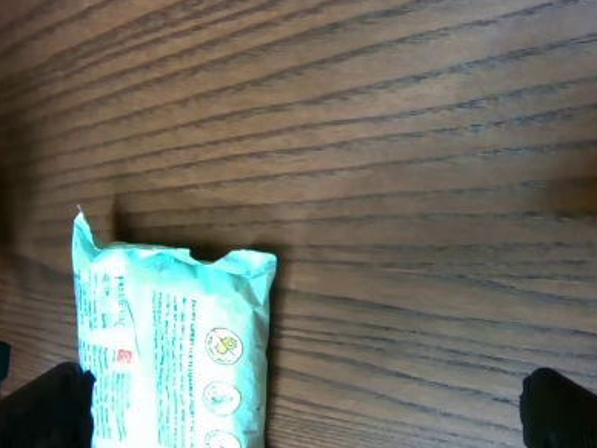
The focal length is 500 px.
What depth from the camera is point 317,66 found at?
0.15 meters

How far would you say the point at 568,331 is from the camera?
5.16 inches

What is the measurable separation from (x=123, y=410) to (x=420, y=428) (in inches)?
4.20

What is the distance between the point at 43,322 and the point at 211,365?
118mm

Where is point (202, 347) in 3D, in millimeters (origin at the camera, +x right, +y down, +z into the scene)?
(-31, 40, 164)

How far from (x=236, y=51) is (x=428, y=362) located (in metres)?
0.11

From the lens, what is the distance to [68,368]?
0.297 ft

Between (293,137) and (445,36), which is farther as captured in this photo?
(293,137)

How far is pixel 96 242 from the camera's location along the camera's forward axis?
0.585 feet

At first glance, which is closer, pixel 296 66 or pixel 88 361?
pixel 296 66

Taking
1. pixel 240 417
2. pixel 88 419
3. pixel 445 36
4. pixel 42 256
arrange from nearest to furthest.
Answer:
1. pixel 88 419
2. pixel 445 36
3. pixel 240 417
4. pixel 42 256

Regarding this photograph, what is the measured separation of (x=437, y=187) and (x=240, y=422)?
10.2cm

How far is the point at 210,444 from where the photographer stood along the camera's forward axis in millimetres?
175

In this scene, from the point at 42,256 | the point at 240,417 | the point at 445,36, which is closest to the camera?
the point at 445,36

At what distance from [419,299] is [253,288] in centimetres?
5.2

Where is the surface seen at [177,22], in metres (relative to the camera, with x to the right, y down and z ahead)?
(-0.040, -0.067, 0.166)

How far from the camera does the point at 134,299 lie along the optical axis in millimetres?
170

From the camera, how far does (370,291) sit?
0.16 m

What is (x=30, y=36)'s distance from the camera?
0.657ft

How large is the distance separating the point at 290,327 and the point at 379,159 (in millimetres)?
67

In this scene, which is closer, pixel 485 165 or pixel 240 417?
pixel 485 165

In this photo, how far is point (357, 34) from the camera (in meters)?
0.14

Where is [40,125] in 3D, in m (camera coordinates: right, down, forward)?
(-0.106, -0.041, 0.209)
